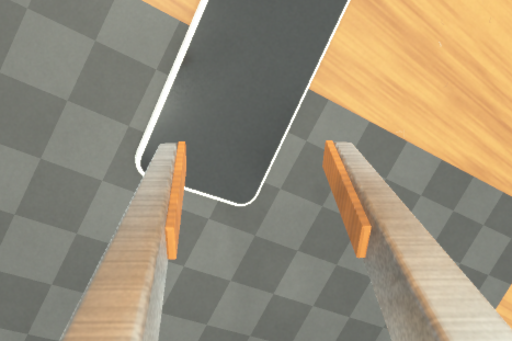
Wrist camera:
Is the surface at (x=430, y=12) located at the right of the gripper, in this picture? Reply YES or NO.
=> YES
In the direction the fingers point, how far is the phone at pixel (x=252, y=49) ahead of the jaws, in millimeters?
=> About 110 mm, forward only.
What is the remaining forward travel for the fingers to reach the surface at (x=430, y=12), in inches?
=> Close to 6.0 in.
